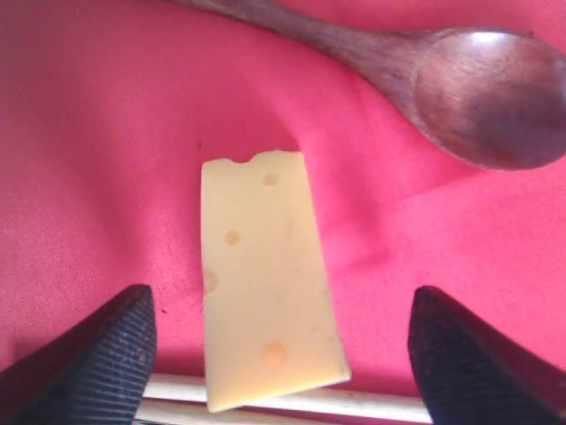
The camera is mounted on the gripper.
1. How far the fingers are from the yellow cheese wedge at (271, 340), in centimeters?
Something like 2.0 centimeters.
